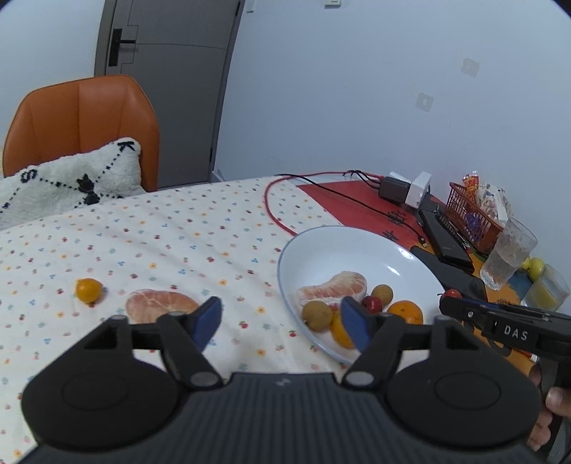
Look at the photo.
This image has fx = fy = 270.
Assess if the point at (288, 347) is at a larger distance from the camera than the white plate near (357, 246).
[A] Yes
[B] No
[B]

How much distance lies between the white cushion near (68, 182) and the point at (287, 188), point to point?
[A] 52.9 centimetres
[B] 111.6 centimetres
[A]

For this image, determine the depth of the small orange fruit near (88, 290).
[A] 19.7 centimetres
[B] 10.8 centimetres
[A]

For this image, determine the depth of the point at (369, 77).
[A] 79.2 centimetres
[B] 38.9 centimetres
[C] 328.5 centimetres
[D] 161.3 centimetres
[A]

depth from camera for the white cushion near (68, 182)
[A] 47.7 centimetres
[B] 68.6 centimetres
[A]

which is nearer, the point at (140, 171) or the point at (221, 69)
[A] the point at (221, 69)
[B] the point at (140, 171)
[B]

Check: the point at (212, 112) nearer than 80 centimetres to camera?
[A] Yes
[B] No
[B]

